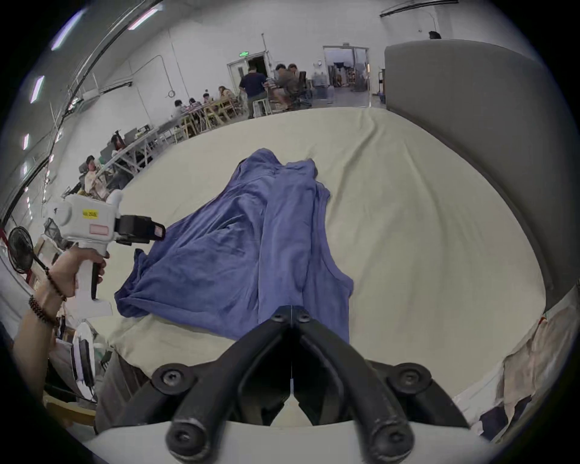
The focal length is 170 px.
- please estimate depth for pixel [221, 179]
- Close to 49.3 centimetres.
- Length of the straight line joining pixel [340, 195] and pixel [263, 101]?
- Estimated: 409.5 centimetres.
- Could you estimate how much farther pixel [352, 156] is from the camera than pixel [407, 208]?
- I'd say 16.3 centimetres.
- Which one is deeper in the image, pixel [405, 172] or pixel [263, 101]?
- I'd go with pixel [263, 101].
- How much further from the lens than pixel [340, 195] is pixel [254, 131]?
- About 47.9 centimetres further away.
